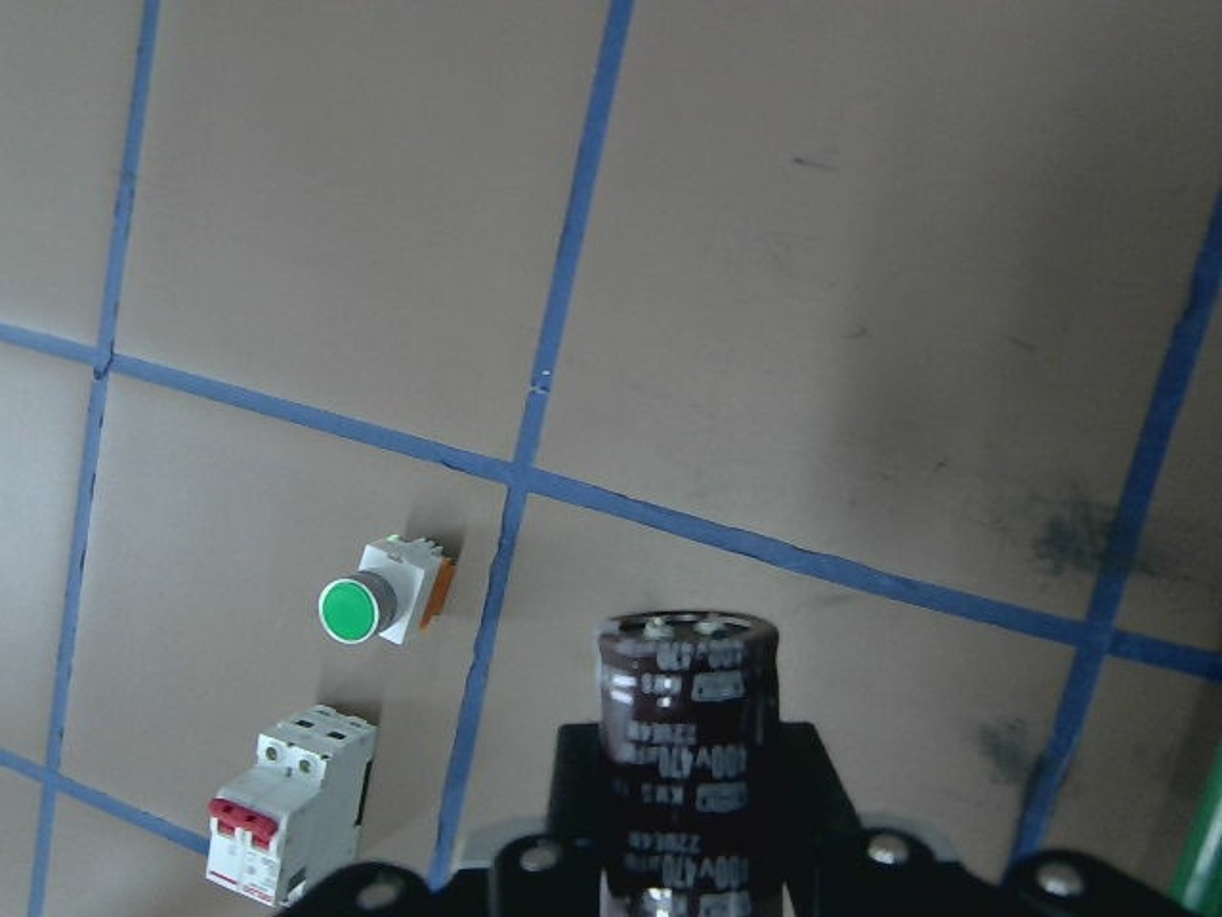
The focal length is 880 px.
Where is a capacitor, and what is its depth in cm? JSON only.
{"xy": [690, 726], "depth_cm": 12.8}
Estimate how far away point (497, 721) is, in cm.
41.5
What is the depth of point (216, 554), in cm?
45.2
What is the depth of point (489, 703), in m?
0.42
